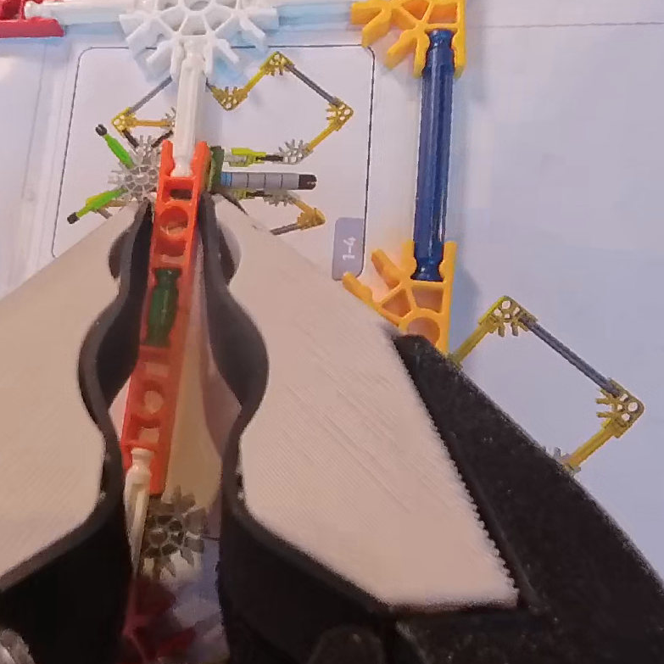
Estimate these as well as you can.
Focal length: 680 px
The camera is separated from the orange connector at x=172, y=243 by 140 millimeters.
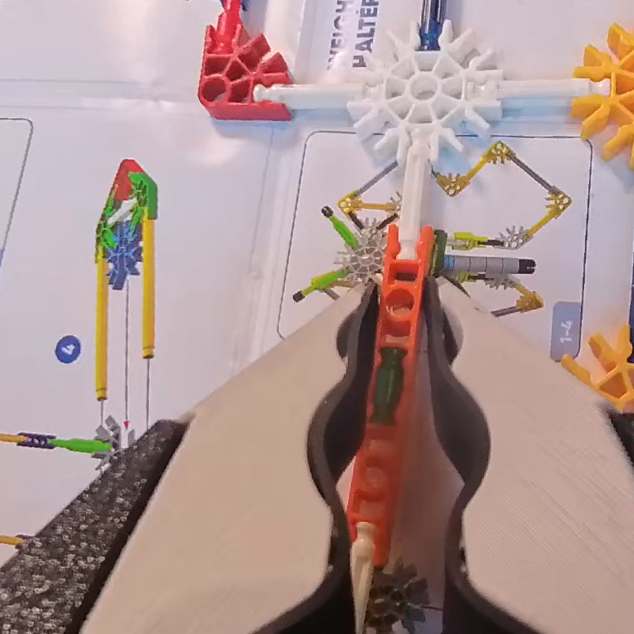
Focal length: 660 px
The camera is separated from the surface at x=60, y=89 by 199 millimeters.
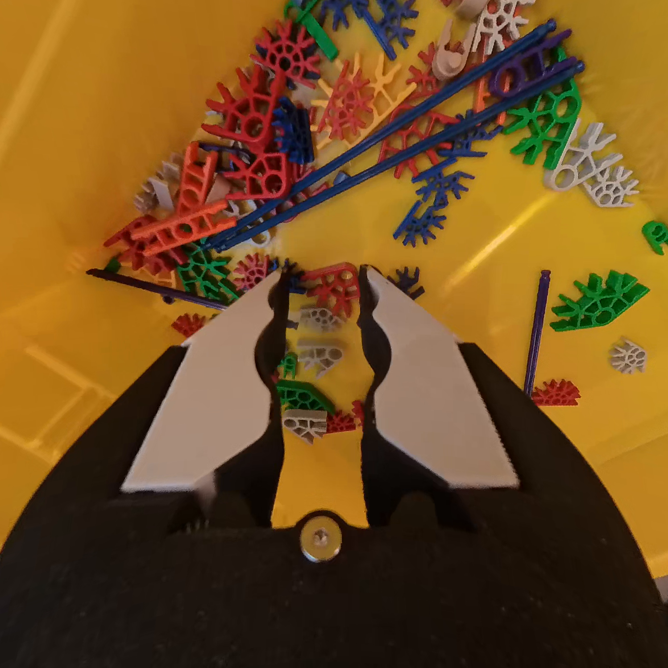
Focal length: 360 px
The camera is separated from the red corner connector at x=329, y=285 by 156 millimeters.
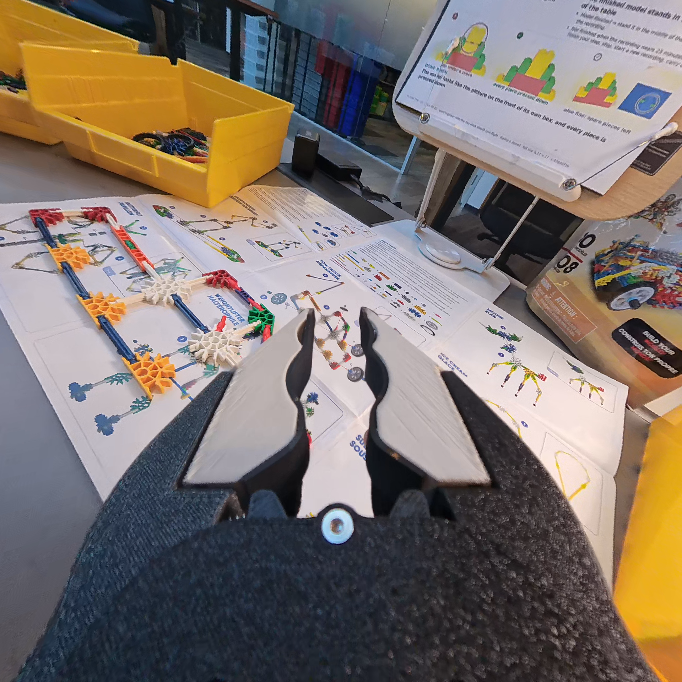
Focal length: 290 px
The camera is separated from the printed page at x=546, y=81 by 316 millimeters.
